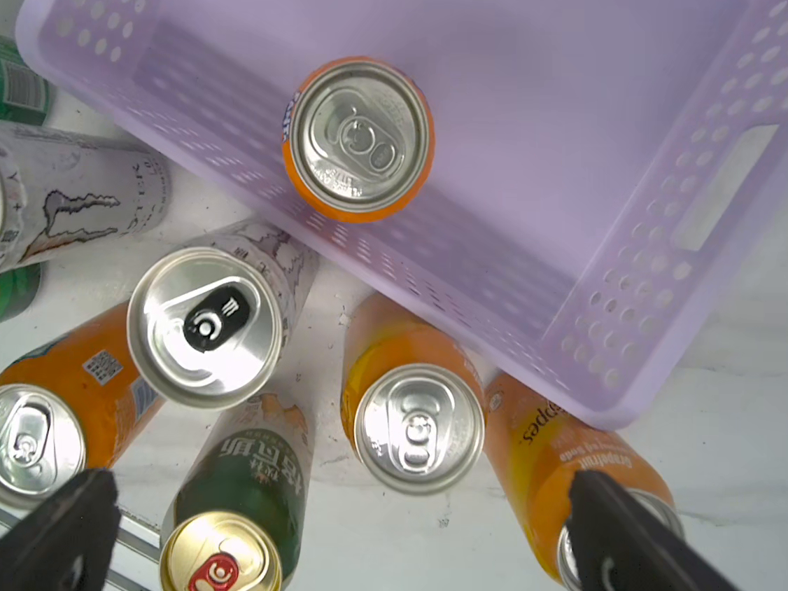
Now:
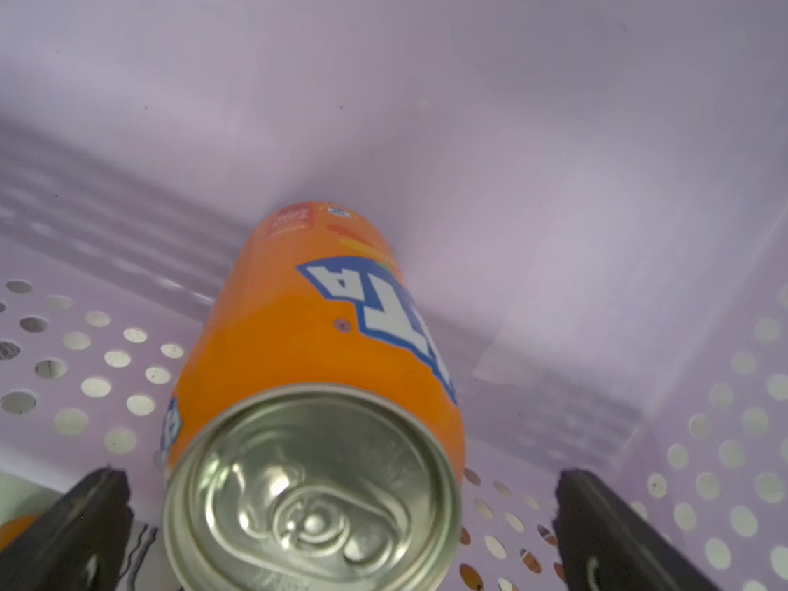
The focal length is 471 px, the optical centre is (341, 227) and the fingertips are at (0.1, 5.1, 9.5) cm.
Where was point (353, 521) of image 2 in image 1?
[377, 138]
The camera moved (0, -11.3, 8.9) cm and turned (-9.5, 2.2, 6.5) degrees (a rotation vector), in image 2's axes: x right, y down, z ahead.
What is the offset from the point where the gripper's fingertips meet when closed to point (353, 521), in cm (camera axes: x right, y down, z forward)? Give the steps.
Match in image 1: (377, 138)
Lens distortion: small
With the camera's turn undone = (377, 138) rotated by (9.5, -2.2, -6.5) degrees = (345, 51)
Shift in y = 51 - 521 = -470 px
Pixels from centre = 51 - 227 = -176 px
Depth = (focal length × move down - pixels from centre × move ahead) / shift = (471 × (-11.3) - (-176) × 8.9) / (-470) = (-5322.3 - (-1566.4)) / (-470) = -3755.9 / (-470) = 8.0 cm
Right of the camera ≈ 0.2 cm
Down from the camera ≈ 4.6 cm
Offset = (right, down, depth) - fingertips = (0.2, 4.6, 8.0) - (0.1, 5.1, 9.5) = (0.1, -0.5, -1.5) cm
If I closed now, would that point be between the fingertips? maybe
